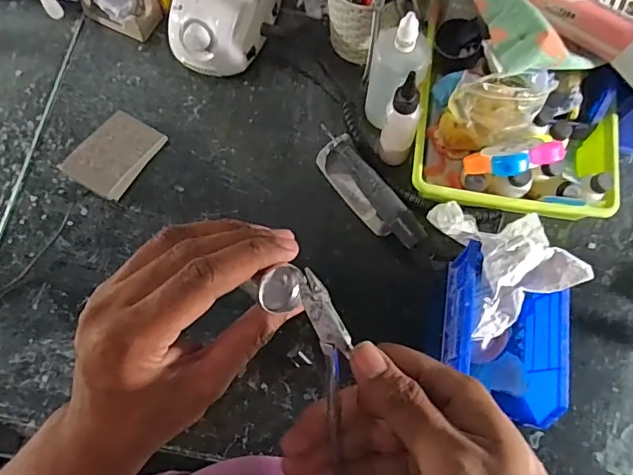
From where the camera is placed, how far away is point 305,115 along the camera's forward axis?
24.79 inches

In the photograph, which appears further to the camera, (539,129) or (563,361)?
(539,129)

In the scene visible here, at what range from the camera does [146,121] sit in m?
0.626

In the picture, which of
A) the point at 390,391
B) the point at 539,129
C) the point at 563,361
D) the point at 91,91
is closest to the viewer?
the point at 390,391

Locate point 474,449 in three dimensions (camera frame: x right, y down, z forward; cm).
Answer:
(6.4, 8.5, 19.5)

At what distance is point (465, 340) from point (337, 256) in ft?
0.584

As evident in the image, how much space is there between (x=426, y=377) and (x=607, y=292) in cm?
43.4

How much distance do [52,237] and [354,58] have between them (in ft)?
1.387

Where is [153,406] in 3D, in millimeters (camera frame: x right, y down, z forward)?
(-77, 81, 238)

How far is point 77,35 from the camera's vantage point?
674mm

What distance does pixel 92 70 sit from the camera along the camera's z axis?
650 mm

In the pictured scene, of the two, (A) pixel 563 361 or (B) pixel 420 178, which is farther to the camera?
(B) pixel 420 178

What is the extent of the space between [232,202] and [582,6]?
42.4cm

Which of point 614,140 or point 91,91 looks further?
point 91,91

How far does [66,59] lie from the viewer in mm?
661

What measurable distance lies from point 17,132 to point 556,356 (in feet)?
2.161

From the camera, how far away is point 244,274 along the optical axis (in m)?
0.229

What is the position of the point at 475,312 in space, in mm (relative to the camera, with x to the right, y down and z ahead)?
(154, 73, 474)

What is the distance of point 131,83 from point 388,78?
1.085 feet

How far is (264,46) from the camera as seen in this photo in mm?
656

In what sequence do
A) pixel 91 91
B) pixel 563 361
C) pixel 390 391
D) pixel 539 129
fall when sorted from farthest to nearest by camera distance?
pixel 91 91
pixel 539 129
pixel 563 361
pixel 390 391

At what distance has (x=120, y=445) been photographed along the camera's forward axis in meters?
0.245

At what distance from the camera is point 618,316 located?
550 mm
